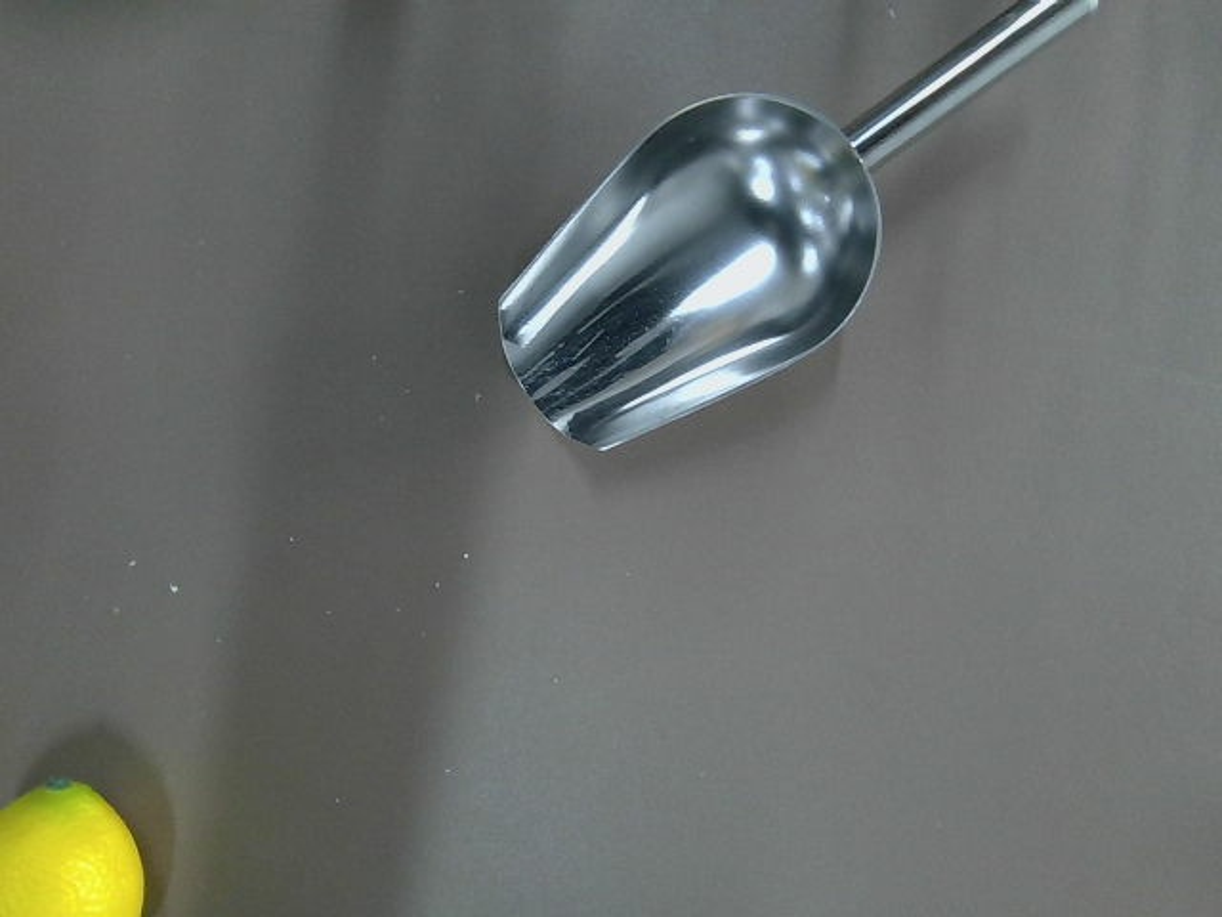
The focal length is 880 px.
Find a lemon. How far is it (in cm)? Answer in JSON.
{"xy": [69, 858], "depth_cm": 31.3}
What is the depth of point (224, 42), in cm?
35.2
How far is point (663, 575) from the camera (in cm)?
35.5
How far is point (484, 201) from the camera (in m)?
0.353
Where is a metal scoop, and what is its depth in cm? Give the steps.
Location: (722, 253)
Endpoints: (711, 99), (873, 262)
Size in the image = √((873 − 711)² + (262 − 99)²) = 230 px
Real size ≈ 8.1 cm
Depth = focal length × real size ÷ size in the image = 880 × 8.1 ÷ 230 = 31.0 cm
